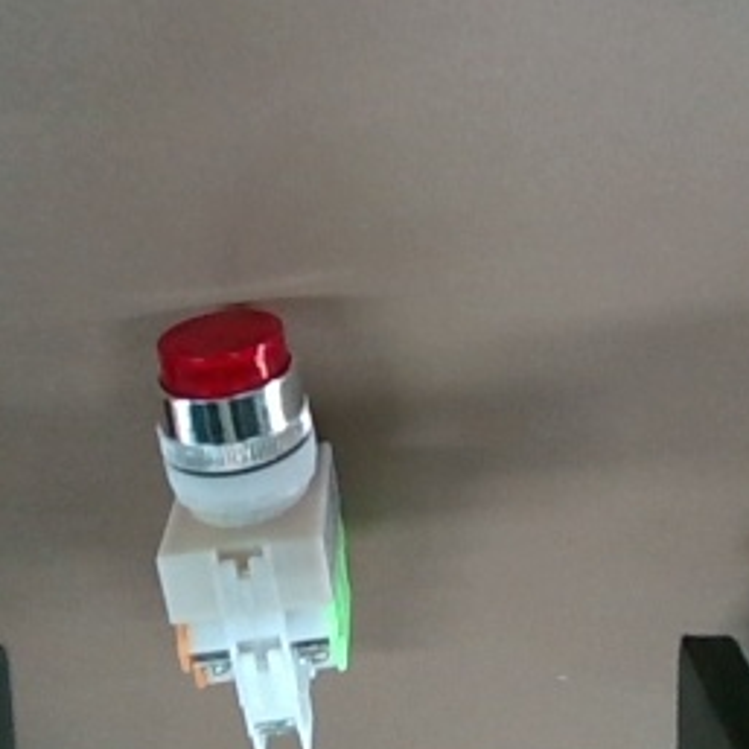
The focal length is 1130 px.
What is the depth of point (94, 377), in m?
0.225
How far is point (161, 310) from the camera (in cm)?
22.1
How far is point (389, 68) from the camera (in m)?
0.207
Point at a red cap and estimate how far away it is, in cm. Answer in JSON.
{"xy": [228, 351], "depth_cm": 19.8}
